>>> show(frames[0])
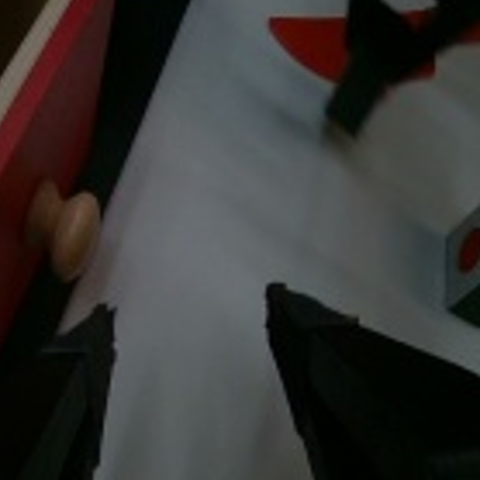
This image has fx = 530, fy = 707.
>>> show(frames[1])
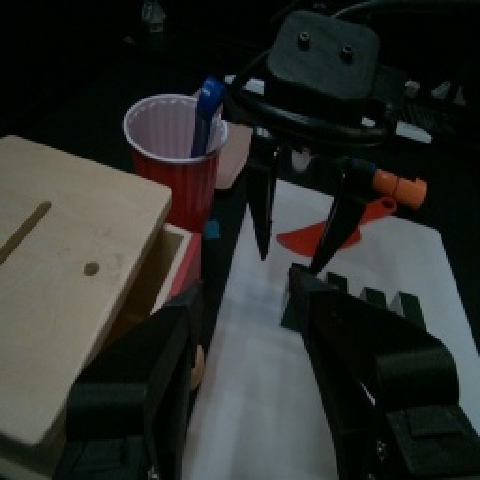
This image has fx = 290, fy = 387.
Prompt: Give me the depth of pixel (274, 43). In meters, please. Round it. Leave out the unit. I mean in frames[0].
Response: 0.31

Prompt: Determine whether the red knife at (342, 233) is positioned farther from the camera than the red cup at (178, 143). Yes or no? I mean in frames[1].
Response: no

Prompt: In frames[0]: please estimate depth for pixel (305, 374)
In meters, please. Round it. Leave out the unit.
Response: 0.12

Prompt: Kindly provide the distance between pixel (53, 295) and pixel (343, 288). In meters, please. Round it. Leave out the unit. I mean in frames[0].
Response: 0.13

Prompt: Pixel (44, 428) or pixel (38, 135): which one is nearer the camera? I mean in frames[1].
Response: pixel (44, 428)

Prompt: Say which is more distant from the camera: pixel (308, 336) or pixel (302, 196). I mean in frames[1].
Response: pixel (302, 196)

